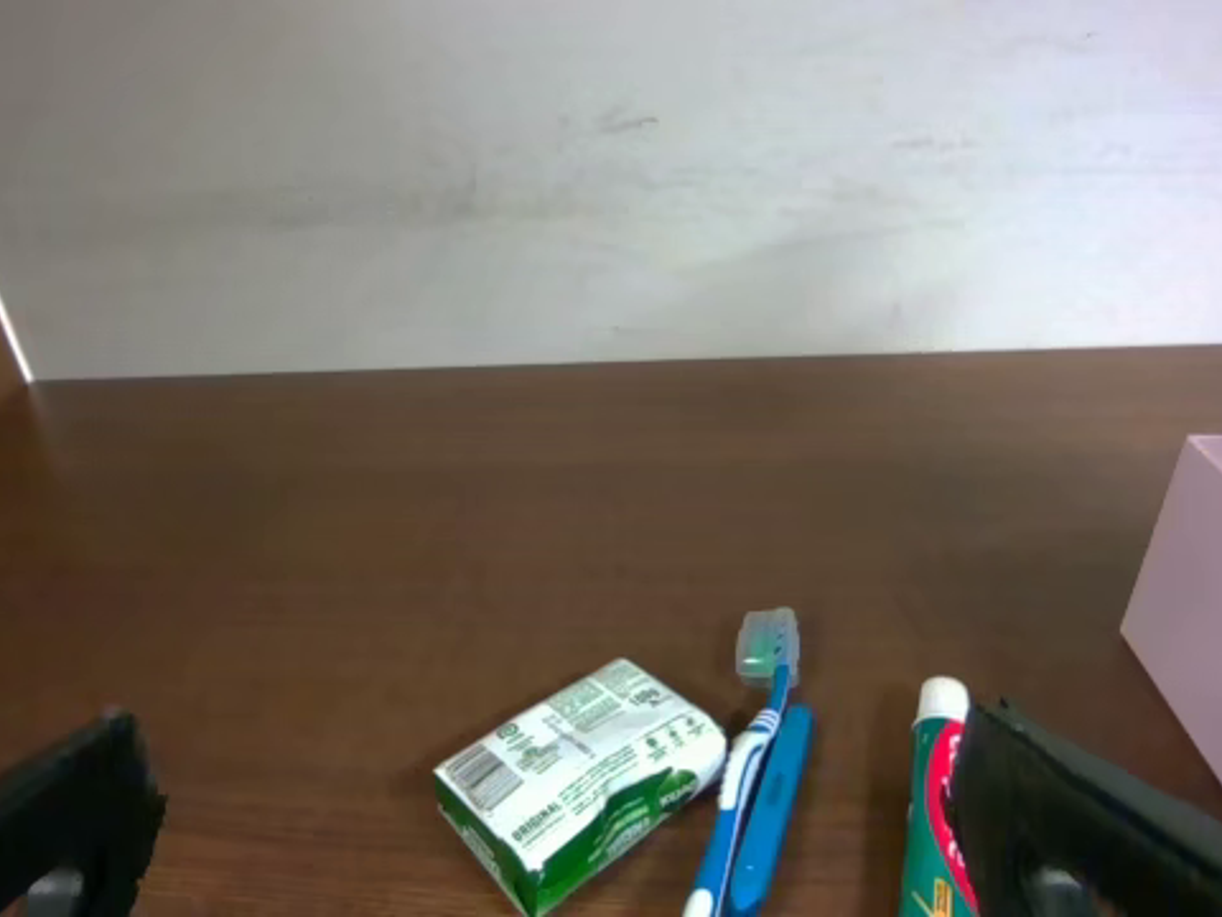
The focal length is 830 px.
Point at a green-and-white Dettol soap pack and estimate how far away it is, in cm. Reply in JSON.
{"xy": [571, 780], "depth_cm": 25.7}
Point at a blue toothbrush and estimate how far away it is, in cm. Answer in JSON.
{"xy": [770, 638], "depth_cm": 33.3}
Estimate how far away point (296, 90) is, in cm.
56.7
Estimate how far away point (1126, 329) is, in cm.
57.4
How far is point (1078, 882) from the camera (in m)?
0.074
